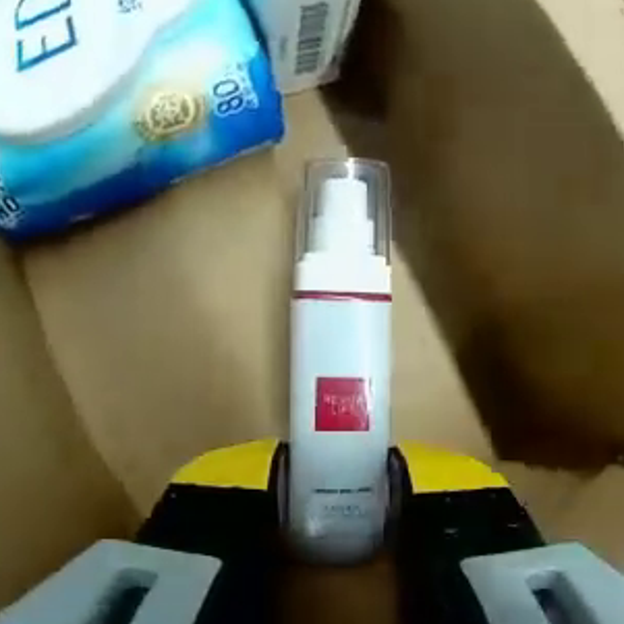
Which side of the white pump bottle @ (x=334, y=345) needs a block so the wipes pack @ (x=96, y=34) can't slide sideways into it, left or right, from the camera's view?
left
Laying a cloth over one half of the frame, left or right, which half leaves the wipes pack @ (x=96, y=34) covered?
left
